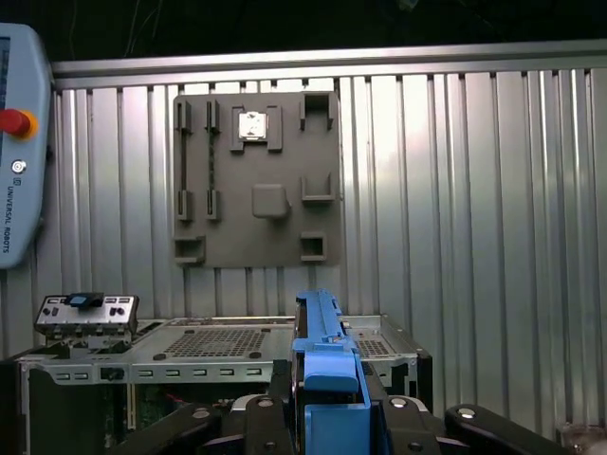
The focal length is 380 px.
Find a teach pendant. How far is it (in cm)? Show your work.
Position in the image: (19, 142)
Endpoints: (25, 26), (25, 253)
Size in pixels = 253 − 26 = 227 px
Actual size ≈ 27.4 cm
Distance = focal length × actual size ÷ size in pixels = 380 × 27.4 ÷ 227 = 45.9 cm
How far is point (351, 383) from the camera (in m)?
0.12
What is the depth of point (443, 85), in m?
0.48
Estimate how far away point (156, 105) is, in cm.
48.0
